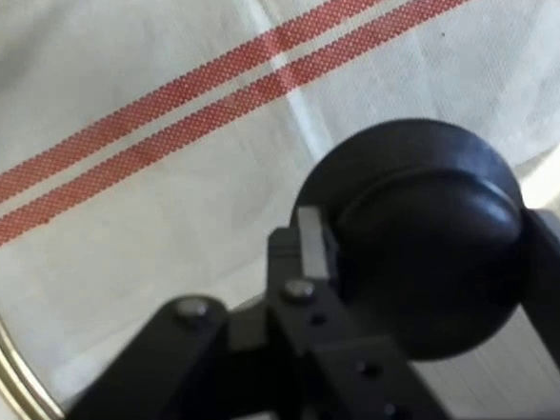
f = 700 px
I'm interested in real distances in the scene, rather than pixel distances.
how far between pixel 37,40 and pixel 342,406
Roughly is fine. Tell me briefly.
As the crow flies, pixel 37,40 to pixel 342,406 is 21cm.
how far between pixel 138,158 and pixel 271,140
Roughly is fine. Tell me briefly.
As the crow flies, pixel 138,158 to pixel 271,140 is 5cm.
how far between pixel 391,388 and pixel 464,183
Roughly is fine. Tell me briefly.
As the crow flies, pixel 391,388 to pixel 464,183 is 7cm.
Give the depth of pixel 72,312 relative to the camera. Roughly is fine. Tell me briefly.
Pixel 72,312 lies at roughly 29cm from the camera.
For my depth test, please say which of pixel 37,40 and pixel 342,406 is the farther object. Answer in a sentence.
Between pixel 37,40 and pixel 342,406, the one lying at greater depth is pixel 37,40.
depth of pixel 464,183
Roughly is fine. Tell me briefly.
Pixel 464,183 appears at a camera distance of 15cm.
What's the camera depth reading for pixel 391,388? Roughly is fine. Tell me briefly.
The camera sees pixel 391,388 at a depth of 9cm.
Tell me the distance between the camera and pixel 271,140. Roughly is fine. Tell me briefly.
From the viewpoint of this photo, pixel 271,140 is 27cm away.
